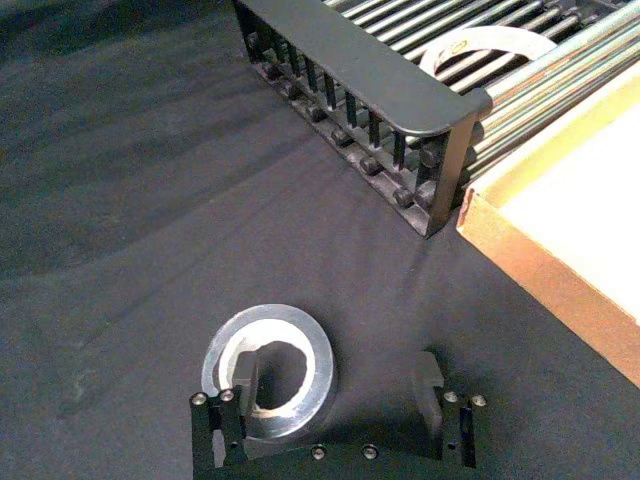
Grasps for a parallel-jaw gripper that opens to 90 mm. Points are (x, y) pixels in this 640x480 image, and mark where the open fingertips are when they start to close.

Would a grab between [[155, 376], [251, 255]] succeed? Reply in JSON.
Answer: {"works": false, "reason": "misses"}

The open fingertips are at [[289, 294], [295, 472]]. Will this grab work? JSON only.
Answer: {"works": true}

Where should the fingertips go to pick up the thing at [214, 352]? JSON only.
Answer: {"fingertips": [[211, 334], [351, 412]]}

